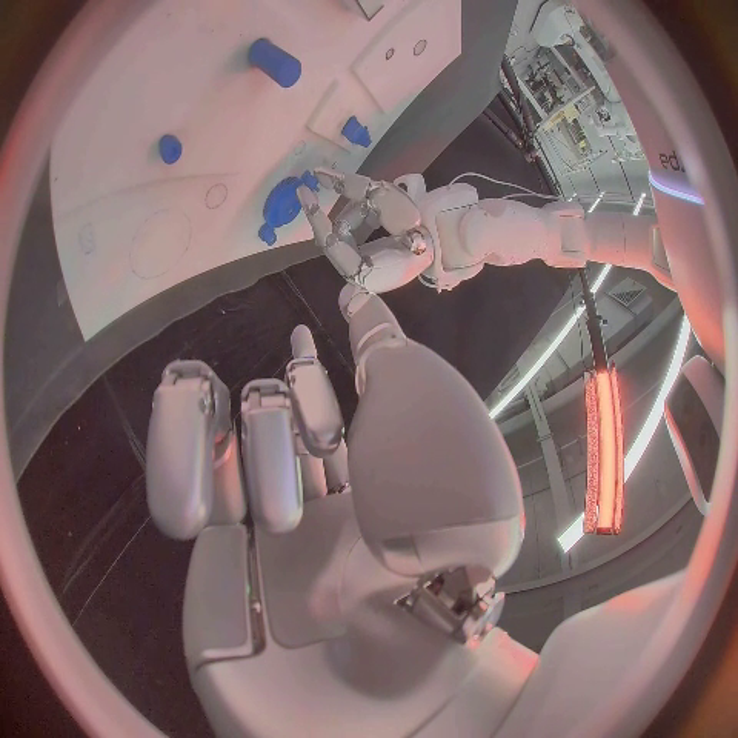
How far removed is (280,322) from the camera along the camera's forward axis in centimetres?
90.1

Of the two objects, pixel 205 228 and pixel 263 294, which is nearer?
pixel 205 228

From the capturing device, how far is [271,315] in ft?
2.868

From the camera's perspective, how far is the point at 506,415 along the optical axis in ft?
8.065

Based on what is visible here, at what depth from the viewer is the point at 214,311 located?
27.25 inches

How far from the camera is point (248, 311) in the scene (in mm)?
801

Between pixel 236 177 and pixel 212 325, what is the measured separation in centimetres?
69.6

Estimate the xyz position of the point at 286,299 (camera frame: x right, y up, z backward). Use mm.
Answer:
(-373, 277, -974)

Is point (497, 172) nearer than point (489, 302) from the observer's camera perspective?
Yes

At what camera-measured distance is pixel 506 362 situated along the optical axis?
848 mm

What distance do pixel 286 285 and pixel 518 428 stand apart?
3.056 m

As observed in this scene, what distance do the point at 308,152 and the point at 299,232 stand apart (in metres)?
0.154

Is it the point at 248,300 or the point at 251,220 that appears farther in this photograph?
the point at 248,300

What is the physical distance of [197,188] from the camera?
0.116 metres

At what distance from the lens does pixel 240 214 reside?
0.611 ft

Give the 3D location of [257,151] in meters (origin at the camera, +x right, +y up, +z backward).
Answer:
(-0.097, 0.162, -0.138)

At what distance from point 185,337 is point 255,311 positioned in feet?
1.043

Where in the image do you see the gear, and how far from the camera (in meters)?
[282, 205], 0.215 meters
